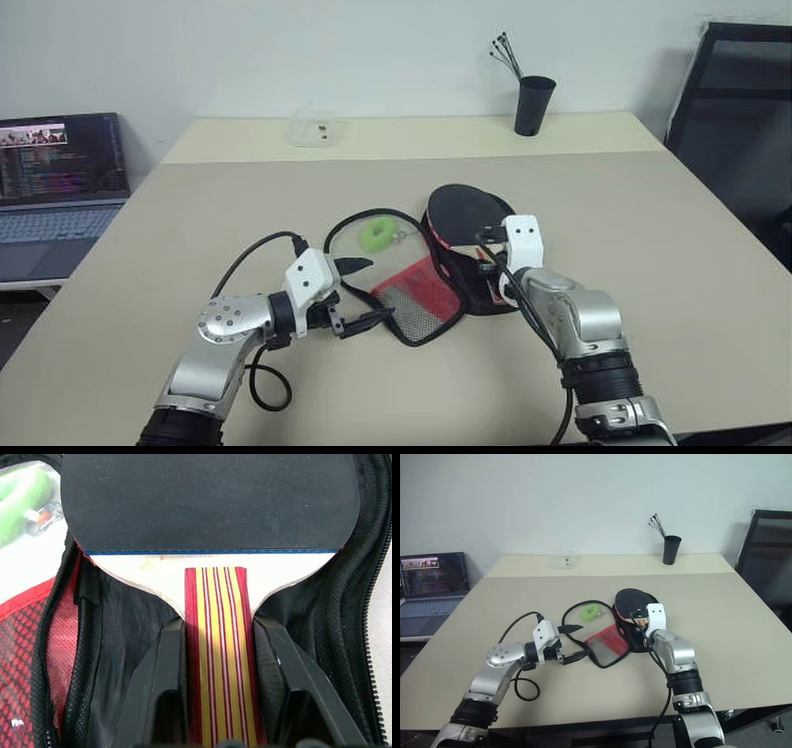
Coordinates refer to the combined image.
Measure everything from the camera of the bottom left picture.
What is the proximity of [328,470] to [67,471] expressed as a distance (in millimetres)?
126

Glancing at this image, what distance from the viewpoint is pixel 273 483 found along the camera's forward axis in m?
0.11

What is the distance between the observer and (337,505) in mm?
111

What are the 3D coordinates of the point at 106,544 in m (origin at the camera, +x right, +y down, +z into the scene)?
(-0.037, -0.024, 0.102)

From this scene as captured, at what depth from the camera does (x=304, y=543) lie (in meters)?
0.10

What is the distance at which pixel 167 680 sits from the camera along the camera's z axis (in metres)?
0.06

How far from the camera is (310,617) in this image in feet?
0.38

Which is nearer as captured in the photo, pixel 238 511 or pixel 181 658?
pixel 181 658

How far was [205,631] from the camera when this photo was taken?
0.08 m

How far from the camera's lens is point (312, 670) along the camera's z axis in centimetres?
6.3

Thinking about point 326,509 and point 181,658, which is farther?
point 326,509

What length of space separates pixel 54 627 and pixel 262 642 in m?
0.10

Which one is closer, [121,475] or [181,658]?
[181,658]

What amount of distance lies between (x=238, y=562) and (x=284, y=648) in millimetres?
45

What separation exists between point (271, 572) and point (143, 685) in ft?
0.22

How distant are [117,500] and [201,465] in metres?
0.04

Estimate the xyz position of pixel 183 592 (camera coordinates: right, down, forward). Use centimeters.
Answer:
(-0.4, -0.3, 9.4)

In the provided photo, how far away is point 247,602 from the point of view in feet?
0.29

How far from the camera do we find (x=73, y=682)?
0.10 meters

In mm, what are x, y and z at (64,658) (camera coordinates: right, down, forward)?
(-58, 26, 108)

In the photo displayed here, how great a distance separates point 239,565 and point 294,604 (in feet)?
0.13
